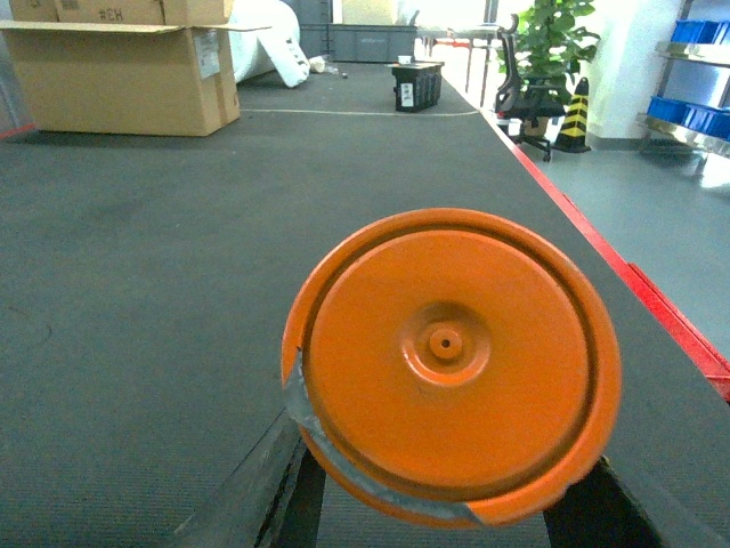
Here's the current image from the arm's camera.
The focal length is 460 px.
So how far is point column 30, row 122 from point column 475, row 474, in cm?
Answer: Around 163.4 cm, point to point.
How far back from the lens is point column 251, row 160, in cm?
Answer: The camera is 100.0 cm from point column 251, row 160.
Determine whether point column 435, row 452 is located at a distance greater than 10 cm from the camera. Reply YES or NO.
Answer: NO
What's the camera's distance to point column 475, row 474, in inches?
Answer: I'd estimate 2.6 in.
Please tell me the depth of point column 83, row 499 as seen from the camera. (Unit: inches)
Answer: 12.4 in from the camera.
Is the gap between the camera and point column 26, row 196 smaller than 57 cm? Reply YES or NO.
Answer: NO
